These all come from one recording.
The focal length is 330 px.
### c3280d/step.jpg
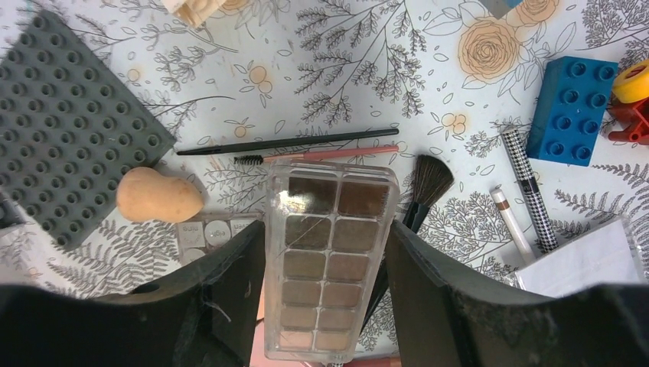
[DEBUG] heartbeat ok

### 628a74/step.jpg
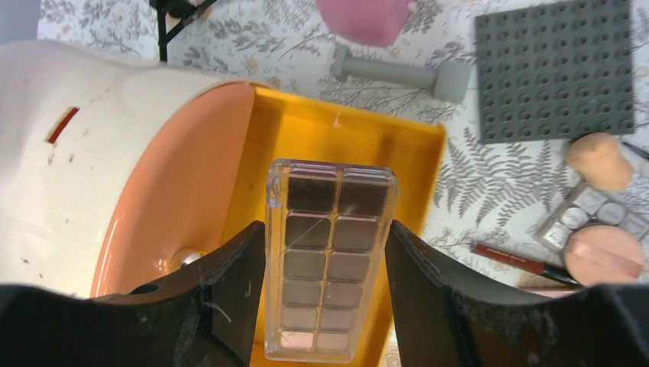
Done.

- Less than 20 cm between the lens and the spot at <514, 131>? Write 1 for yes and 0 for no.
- 0
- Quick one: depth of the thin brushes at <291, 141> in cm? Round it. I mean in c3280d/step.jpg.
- About 24 cm.
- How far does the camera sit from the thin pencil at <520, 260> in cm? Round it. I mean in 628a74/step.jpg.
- It's 32 cm away.
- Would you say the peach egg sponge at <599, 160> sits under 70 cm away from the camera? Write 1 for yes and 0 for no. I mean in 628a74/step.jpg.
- 1
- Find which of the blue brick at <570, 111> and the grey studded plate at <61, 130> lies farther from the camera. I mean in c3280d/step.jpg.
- The grey studded plate, I'd say.
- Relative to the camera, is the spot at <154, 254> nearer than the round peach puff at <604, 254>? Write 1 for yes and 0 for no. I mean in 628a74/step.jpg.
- 1
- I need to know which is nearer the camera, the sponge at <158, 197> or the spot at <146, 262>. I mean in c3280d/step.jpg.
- Should be the sponge at <158, 197>.
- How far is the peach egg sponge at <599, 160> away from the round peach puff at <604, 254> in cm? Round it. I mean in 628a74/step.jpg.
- Roughly 8 cm in a straight line.
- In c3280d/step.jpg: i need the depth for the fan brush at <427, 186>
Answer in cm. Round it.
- Approximately 23 cm.
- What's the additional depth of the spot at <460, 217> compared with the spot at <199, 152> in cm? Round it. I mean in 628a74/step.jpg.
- 17 cm more distance.
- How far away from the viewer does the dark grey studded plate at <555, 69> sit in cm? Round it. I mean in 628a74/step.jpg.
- It's roughly 31 cm from the lens.
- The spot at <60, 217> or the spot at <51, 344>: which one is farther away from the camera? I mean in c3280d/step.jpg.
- I think the spot at <60, 217>.
